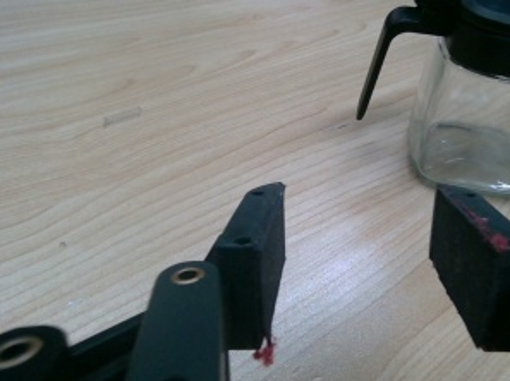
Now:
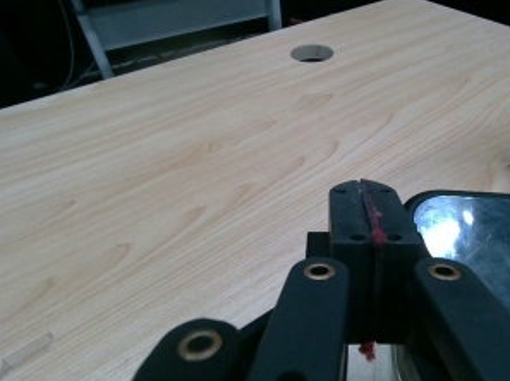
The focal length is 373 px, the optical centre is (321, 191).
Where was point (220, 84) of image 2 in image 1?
out of view
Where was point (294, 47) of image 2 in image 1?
out of view
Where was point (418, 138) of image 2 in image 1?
hidden
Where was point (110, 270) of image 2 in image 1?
[181, 78]
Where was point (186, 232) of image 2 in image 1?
[242, 63]
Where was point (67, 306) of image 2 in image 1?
[149, 94]
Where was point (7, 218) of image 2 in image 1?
[82, 43]
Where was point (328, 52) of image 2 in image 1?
out of view
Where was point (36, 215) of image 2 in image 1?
[108, 43]
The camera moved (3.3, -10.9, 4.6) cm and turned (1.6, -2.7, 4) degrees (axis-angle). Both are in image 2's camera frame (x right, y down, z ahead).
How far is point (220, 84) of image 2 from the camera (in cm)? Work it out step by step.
Same point in image 1: out of view, so can't triangulate
Depth by eye ≈ 37.0 cm
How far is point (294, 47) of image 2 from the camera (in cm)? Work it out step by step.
Same point in image 1: out of view, so can't triangulate
Depth by eye ≈ 43.5 cm
